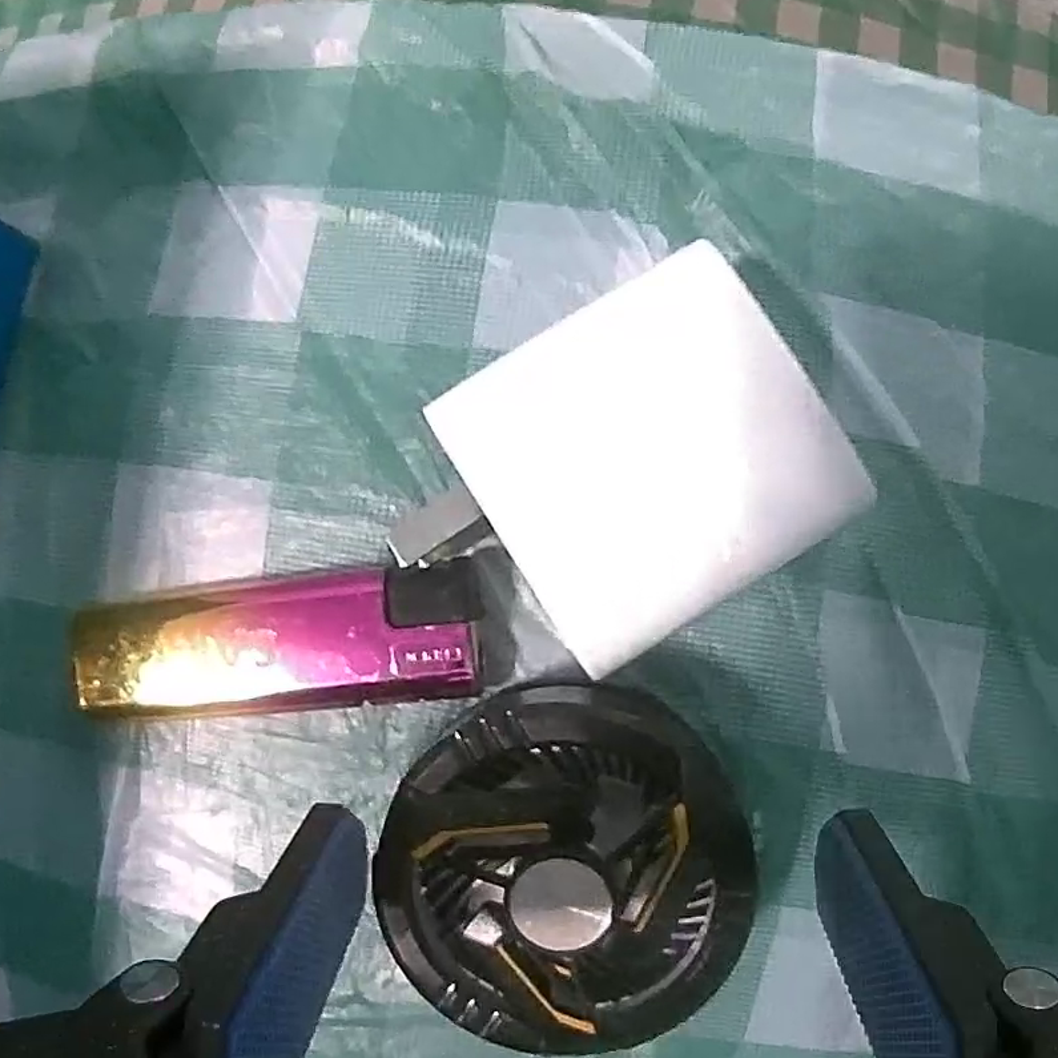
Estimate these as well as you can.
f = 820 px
1. Suppose you trimmed away the left half of the picture. Would most of the pink-gold lighter remain?
no
2. Going by the picture, should the pink-gold lighter be shifted left or right to make it less off-centre?
right
3. If the robot must leave behind whichever item appears nearer the top of the photo, which of the black round fan or the pink-gold lighter does it take?
the black round fan
